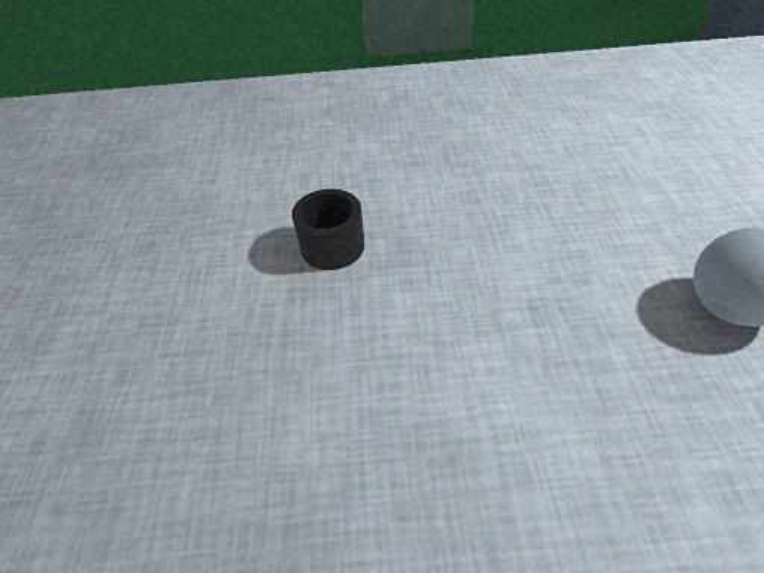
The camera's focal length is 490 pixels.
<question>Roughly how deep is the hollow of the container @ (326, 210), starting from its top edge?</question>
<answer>approximately 2.2 cm</answer>
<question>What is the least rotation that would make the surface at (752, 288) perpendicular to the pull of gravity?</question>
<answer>approximately 63 deg</answer>
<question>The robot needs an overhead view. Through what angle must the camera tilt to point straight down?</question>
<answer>approximately 41 deg</answer>
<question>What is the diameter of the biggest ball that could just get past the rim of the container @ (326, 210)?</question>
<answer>approximately 2.7 cm</answer>
